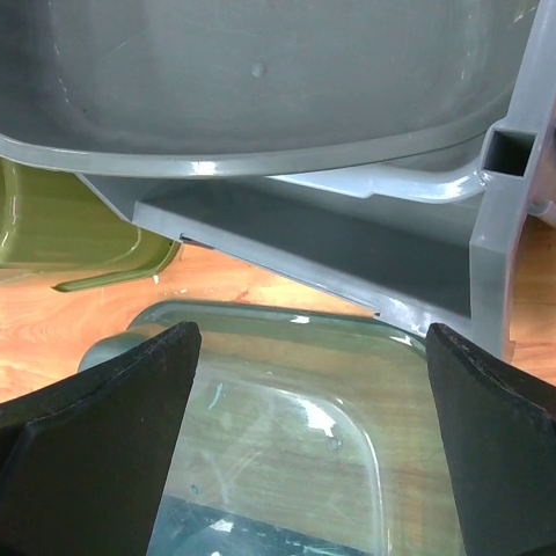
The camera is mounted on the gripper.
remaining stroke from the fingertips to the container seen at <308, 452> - 0.049m
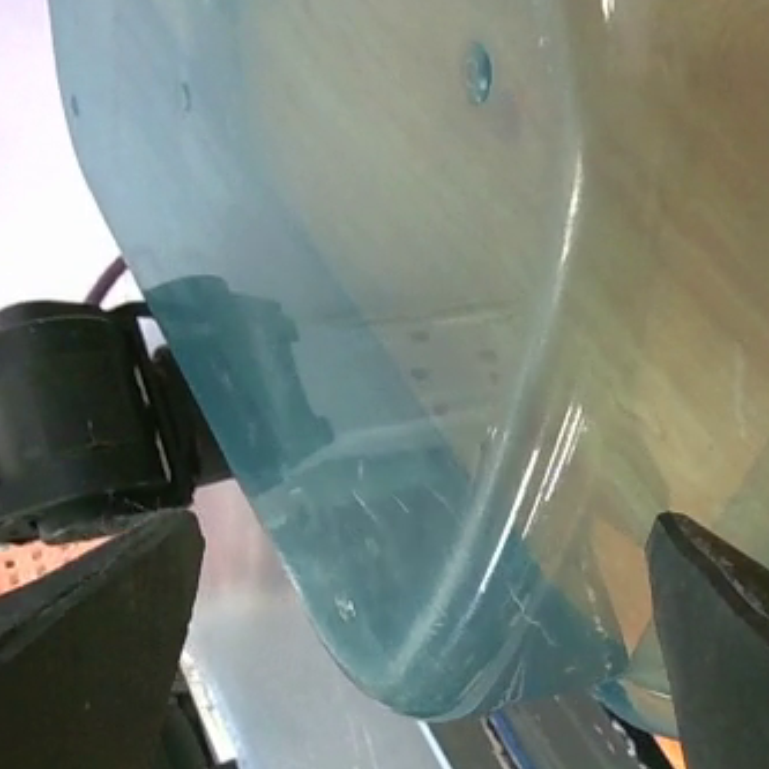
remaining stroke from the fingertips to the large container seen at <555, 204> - 0.118m
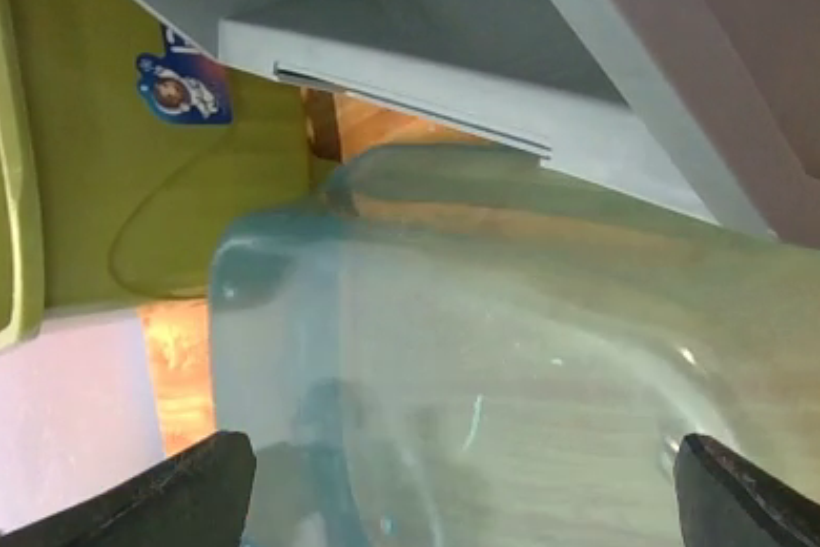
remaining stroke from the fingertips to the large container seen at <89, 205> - 0.200m
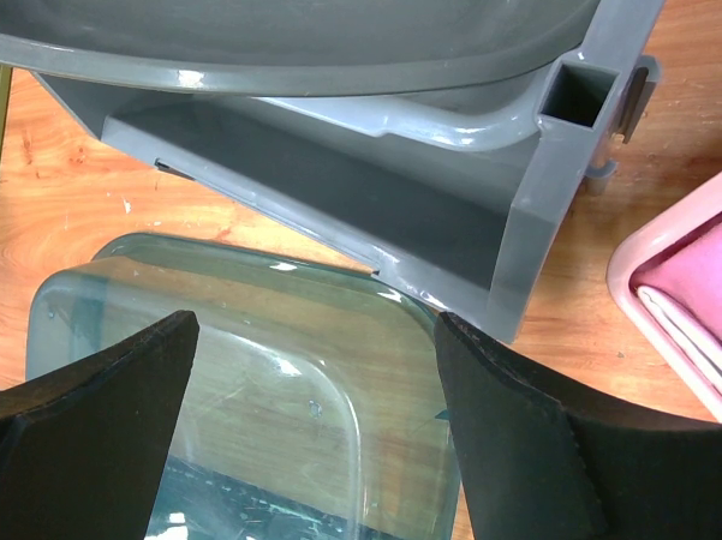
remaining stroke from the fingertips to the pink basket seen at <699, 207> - 0.040m
